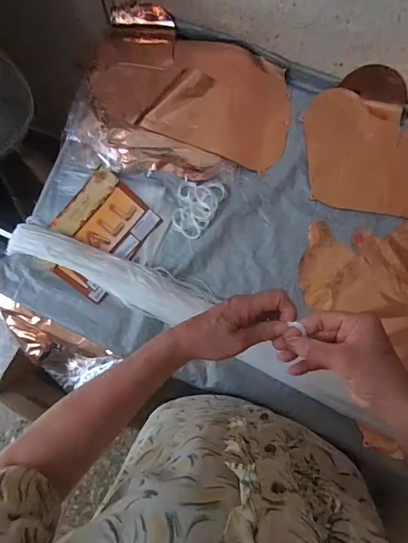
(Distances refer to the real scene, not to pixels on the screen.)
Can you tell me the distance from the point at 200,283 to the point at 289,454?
36.5cm

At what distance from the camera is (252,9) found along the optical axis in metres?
0.627

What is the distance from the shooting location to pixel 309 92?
71.2 centimetres

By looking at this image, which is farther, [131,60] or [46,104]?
[46,104]

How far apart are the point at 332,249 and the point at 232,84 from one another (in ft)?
1.173

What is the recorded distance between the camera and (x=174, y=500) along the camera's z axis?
0.231 meters

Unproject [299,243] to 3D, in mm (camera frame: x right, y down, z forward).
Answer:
(179, -53, 665)

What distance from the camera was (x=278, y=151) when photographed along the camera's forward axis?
0.689 meters

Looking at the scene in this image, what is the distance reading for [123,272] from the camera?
0.652 meters

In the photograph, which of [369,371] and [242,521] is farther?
[369,371]

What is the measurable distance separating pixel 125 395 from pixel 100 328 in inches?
12.72

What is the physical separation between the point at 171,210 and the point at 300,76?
0.372 m

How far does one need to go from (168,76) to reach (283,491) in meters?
0.675

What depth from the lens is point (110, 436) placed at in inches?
14.79

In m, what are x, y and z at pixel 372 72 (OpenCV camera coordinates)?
(0.301, -0.356, 0.647)

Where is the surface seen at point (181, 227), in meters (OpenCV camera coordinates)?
(-0.045, -0.086, 0.688)

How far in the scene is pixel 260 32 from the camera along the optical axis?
2.178 feet

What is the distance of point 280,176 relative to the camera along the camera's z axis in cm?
68.4

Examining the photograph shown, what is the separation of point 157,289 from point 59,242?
0.697ft

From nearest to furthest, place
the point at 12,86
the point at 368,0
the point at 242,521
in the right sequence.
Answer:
the point at 242,521, the point at 368,0, the point at 12,86

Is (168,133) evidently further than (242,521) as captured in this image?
Yes

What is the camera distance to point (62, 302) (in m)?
0.676

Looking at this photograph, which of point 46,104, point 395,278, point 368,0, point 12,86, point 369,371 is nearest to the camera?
point 369,371
